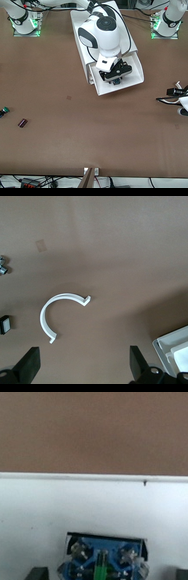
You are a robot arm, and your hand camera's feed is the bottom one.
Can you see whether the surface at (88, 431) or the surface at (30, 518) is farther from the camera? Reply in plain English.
The surface at (88, 431) is the farther one.
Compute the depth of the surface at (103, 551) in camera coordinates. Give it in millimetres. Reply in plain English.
146 mm, roughly.
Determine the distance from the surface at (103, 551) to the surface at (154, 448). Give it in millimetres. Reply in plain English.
It's about 250 mm.
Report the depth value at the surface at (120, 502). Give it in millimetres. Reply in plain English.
About 171 mm from the camera.
